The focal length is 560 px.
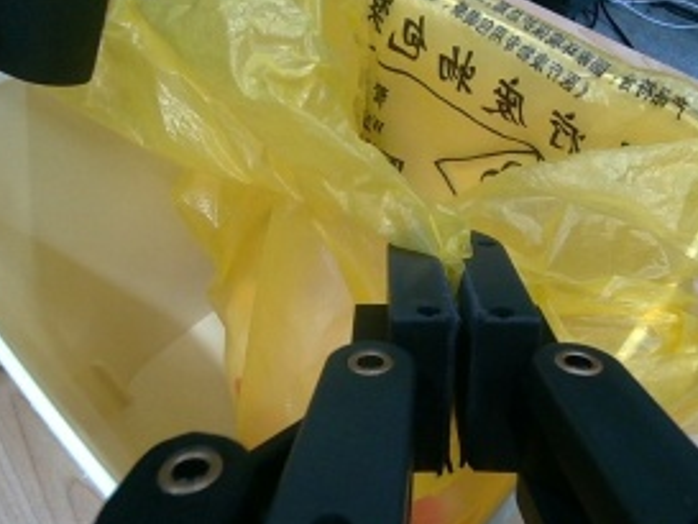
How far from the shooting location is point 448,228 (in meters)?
0.107

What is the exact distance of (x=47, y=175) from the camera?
0.554 ft

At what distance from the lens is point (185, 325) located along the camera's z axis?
10.08 inches

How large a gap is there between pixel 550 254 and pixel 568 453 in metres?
0.071

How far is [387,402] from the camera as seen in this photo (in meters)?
0.064

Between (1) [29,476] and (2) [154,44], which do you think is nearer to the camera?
(2) [154,44]

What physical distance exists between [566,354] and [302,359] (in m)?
0.082

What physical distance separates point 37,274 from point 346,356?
14.5 centimetres

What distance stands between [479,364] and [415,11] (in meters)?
0.146

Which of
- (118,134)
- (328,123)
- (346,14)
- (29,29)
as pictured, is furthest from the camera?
(346,14)

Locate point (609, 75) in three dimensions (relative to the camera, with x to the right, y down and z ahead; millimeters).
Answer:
(75, -54, 154)

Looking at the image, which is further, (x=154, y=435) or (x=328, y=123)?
(x=154, y=435)

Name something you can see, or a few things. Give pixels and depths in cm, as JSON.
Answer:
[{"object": "yellow plastic bag", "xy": [558, 200], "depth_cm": 12.5}]

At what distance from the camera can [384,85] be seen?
0.211 metres

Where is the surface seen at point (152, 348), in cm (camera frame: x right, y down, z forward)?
(-8.4, 3.7, 24.6)

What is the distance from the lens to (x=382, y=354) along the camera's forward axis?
73mm

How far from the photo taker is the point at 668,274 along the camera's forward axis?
0.112m

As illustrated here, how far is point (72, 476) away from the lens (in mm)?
226
